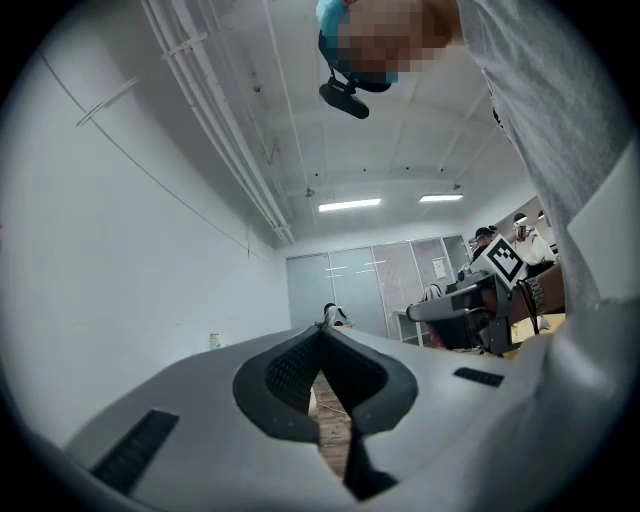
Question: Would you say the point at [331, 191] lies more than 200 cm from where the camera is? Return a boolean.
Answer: true

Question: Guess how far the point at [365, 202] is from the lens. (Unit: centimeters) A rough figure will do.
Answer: About 278 cm from the camera.

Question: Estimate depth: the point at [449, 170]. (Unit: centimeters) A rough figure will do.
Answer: Close to 302 cm.

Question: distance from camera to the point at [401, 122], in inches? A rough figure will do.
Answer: Around 79 in.

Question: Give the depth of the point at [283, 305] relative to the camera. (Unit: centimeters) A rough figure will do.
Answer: 344 cm.

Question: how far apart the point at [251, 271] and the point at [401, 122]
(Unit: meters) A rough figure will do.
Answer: Around 3.79 m.

